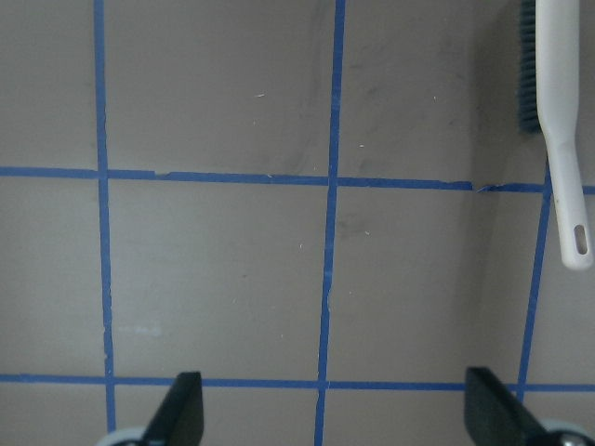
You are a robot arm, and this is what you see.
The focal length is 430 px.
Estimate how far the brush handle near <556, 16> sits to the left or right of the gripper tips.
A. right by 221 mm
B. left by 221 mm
A
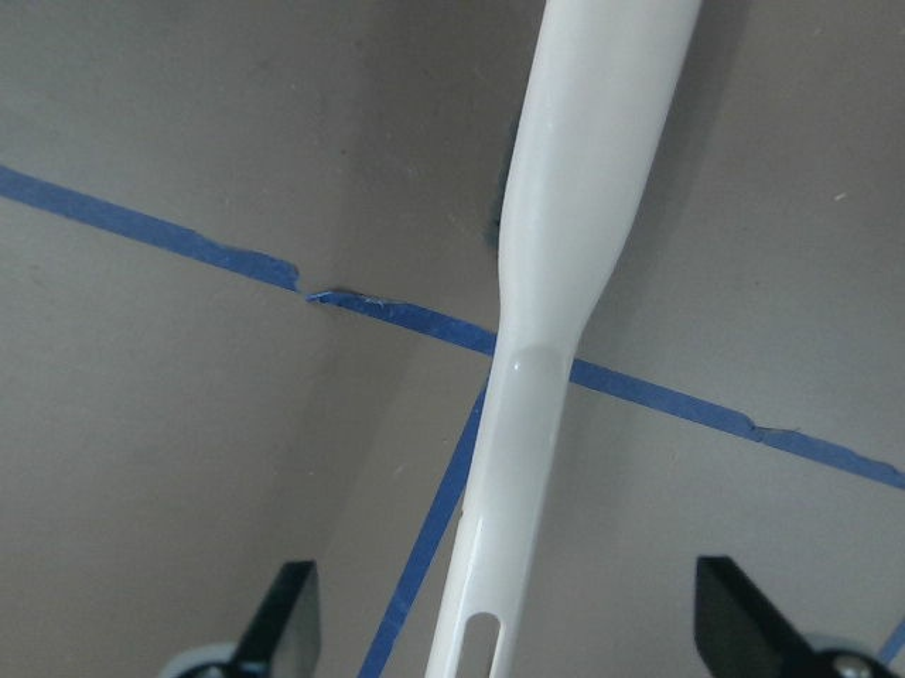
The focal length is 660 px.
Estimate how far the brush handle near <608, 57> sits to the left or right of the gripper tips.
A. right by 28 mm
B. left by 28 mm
A
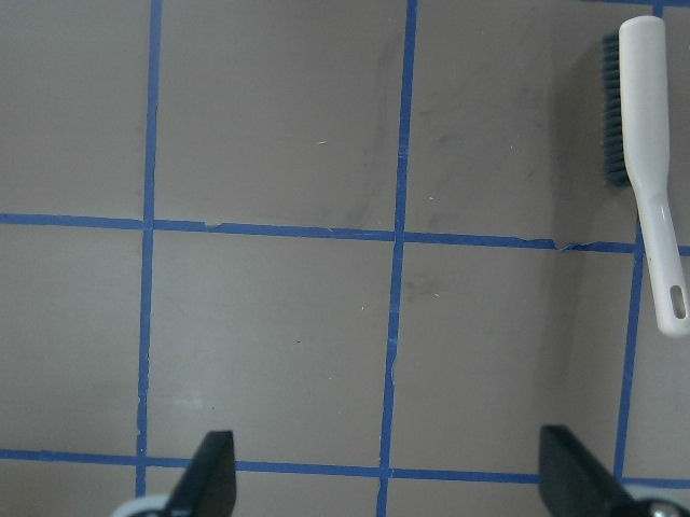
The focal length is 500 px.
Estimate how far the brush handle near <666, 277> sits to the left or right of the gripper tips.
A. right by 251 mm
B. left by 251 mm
A
